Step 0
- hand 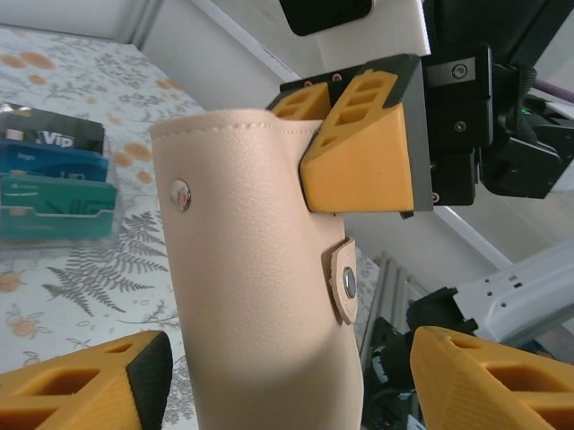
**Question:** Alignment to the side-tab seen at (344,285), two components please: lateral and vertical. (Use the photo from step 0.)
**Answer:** right 1.6 cm; up 0.8 cm

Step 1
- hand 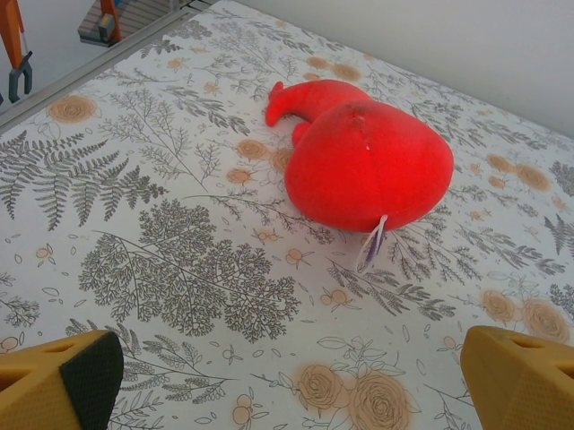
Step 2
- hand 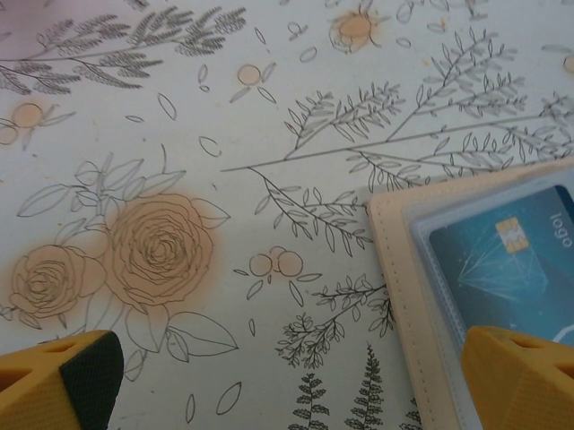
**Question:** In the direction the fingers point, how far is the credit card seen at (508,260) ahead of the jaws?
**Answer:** 3.1 cm

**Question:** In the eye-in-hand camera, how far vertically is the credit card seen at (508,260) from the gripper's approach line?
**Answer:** up 0.8 cm

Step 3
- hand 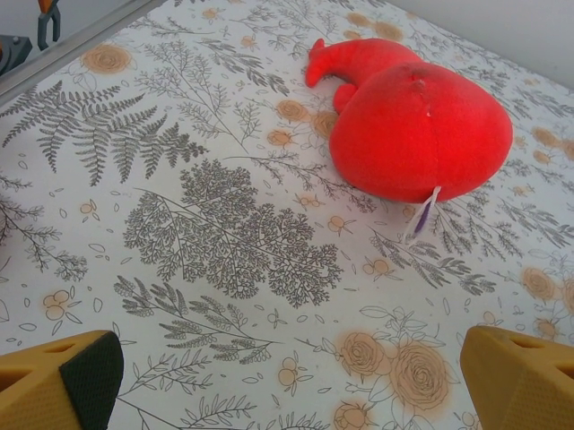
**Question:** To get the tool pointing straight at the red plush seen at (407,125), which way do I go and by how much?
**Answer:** right 7.7 cm; up 2.6 cm

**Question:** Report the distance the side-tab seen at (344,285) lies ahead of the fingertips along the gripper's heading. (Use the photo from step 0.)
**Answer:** 1.7 cm

